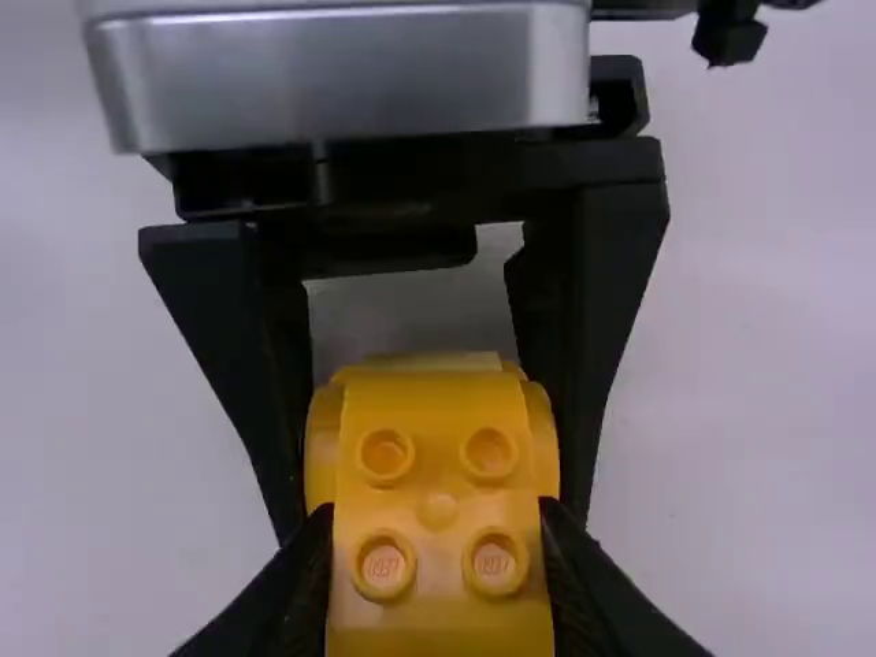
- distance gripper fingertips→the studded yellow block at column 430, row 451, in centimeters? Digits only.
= 1.6
